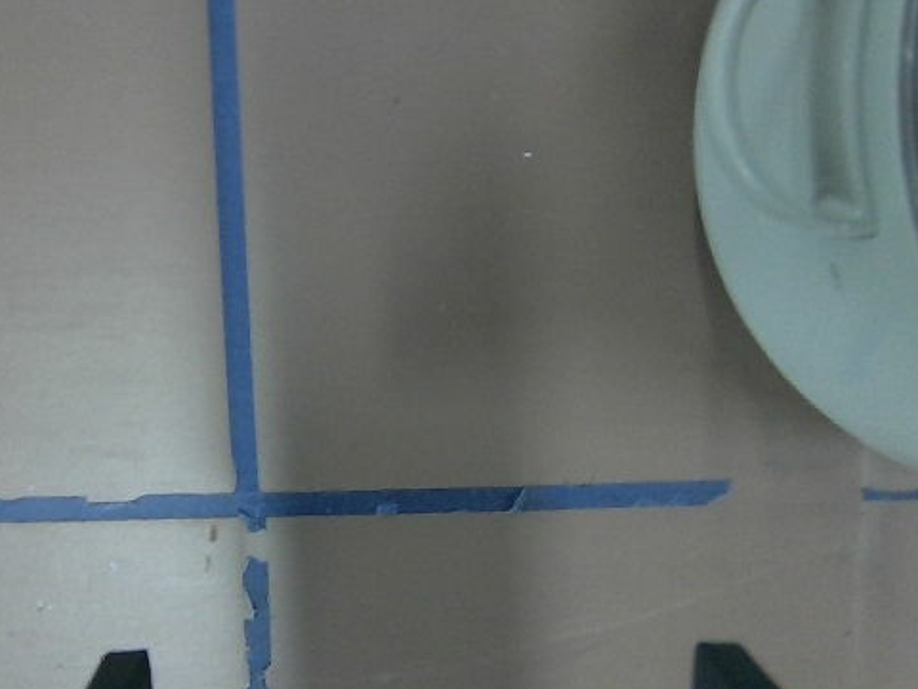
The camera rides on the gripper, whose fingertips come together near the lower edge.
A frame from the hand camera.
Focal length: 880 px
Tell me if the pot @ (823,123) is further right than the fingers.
yes
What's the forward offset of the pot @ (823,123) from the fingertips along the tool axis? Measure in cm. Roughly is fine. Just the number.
7
